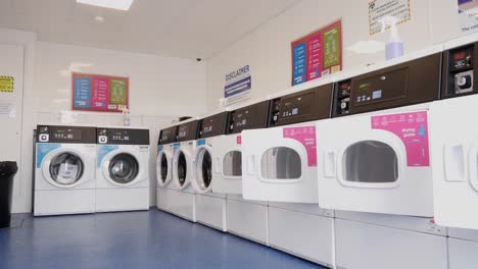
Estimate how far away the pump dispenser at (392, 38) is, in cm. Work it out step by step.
Opposite edges: (388, 15), (395, 58)
Actual span: about 21.7 cm
Span in pixels = sqrt((395 - 388)^2 + (58 - 15)^2) = 44 px
Focal length: about 370 px
Depth = focal length * actual span / span in pixels = 370 * 21.7 / 44 = 182.5 cm
